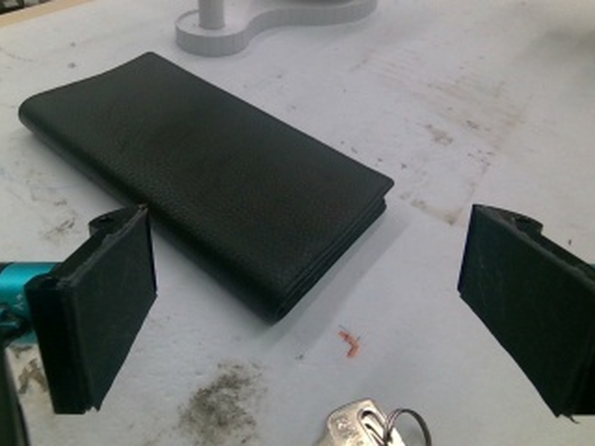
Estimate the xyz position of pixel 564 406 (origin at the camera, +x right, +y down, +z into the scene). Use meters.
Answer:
(0.046, 0.032, 0.073)

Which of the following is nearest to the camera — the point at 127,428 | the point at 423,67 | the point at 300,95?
the point at 127,428

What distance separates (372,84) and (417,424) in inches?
9.23

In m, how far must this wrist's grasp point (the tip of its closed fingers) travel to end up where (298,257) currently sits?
0.049

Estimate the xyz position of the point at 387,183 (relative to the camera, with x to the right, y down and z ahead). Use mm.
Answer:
(44, -20, 201)

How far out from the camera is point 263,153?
0.204 m

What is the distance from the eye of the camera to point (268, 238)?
16.7 cm

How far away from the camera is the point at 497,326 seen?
91 millimetres

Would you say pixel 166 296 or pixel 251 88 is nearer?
pixel 166 296

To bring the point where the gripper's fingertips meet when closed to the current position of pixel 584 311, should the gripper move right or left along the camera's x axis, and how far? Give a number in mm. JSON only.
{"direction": "right", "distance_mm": 45}

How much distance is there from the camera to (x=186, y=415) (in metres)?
0.131

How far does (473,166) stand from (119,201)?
0.651ft

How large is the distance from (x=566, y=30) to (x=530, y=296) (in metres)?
0.449

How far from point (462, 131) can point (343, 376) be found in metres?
0.192

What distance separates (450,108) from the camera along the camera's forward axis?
0.949 ft

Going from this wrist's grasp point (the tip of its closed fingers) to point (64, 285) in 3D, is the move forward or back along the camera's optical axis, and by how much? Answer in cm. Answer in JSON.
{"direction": "back", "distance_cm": 4.8}

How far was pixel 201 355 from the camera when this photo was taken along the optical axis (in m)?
0.146

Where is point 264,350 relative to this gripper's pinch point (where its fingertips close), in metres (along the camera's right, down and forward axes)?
(-0.015, 0.042, 0.038)

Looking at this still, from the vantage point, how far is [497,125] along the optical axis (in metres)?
0.280

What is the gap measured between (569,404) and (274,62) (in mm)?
291

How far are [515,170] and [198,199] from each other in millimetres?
189

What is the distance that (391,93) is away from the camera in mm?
294

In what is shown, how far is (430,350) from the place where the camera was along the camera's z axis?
0.526 ft

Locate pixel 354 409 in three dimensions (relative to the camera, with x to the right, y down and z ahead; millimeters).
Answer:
(19, 64, 139)

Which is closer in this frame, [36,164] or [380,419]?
[380,419]

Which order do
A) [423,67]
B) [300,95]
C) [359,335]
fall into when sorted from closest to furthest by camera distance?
[359,335] → [300,95] → [423,67]
